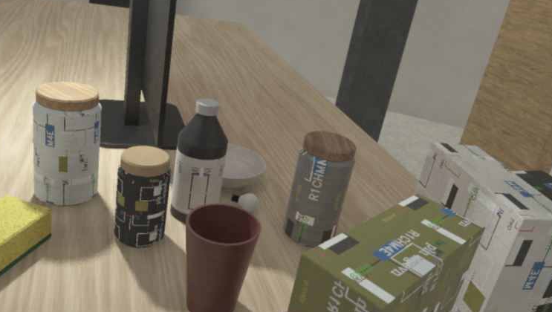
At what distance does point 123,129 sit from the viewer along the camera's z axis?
91.2 cm

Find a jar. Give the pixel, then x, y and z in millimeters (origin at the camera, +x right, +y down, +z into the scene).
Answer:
(319, 188), at (56, 42, 648)

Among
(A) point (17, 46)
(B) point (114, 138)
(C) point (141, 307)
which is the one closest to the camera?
(C) point (141, 307)

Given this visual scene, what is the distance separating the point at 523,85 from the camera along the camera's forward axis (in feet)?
5.66

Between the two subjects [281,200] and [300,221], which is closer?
[300,221]

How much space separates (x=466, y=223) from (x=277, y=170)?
1.760 ft

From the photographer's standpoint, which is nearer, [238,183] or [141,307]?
[141,307]

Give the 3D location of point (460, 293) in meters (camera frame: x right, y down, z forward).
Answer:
(0.186, 0.138, 0.497)

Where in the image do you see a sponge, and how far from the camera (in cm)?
(5, 235), 53.7 cm

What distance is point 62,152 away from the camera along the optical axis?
0.64m

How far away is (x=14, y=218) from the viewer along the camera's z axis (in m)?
0.57

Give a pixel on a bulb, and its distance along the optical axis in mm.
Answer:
(246, 201), 734 mm

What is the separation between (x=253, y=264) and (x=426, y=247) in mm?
333

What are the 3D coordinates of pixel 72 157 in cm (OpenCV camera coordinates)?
(-26.2, 0.2, 64.4)

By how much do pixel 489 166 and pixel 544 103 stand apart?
1316 mm

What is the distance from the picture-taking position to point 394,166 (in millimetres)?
1013

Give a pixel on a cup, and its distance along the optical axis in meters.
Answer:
[216,261], 0.489 meters

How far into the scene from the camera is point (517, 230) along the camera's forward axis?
42.9 centimetres

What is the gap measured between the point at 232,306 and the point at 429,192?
0.828 ft

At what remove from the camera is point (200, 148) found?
0.64 m

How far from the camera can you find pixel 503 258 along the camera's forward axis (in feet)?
1.46
